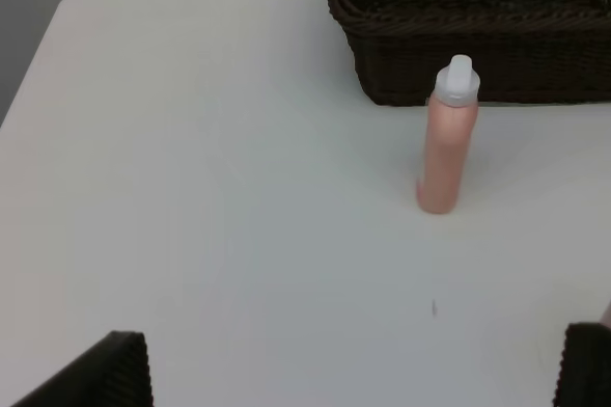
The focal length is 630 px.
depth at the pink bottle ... 16.0 inches.
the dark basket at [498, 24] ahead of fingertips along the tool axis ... 14.5 inches.
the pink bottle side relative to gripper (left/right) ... Right.
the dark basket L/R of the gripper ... Right.
